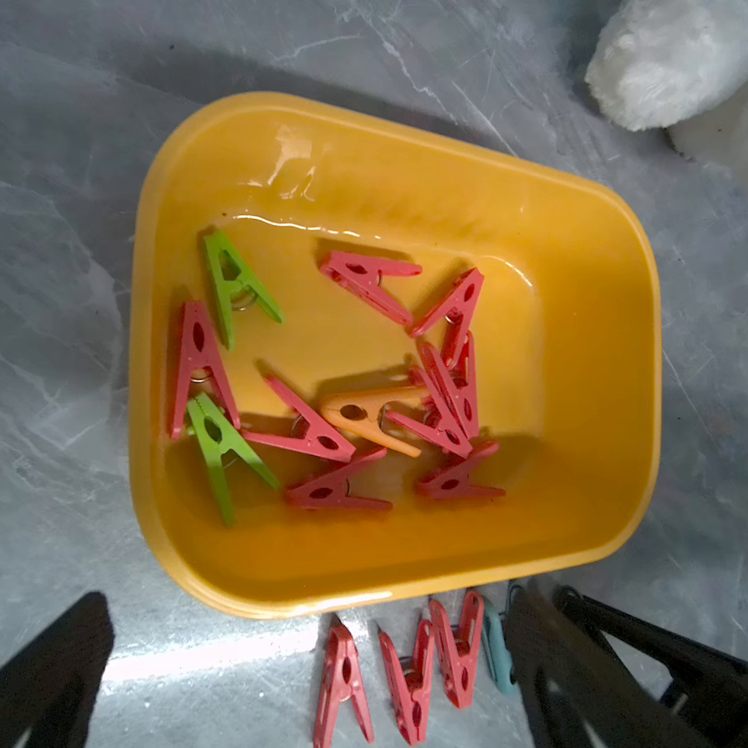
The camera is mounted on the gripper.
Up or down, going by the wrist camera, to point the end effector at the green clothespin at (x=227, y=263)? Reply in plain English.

Move the hand up.

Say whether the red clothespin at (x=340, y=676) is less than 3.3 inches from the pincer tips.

no

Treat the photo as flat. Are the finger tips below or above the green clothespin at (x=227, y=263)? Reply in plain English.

In the photo, the finger tips are below the green clothespin at (x=227, y=263).

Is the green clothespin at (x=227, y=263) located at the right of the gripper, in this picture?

no

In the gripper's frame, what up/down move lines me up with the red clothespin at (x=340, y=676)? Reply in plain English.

Shift 5.0 inches down.

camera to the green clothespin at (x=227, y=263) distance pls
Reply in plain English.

It's about 7.7 inches away.

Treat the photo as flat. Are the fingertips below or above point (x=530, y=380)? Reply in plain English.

In the photo, the fingertips are below point (x=530, y=380).

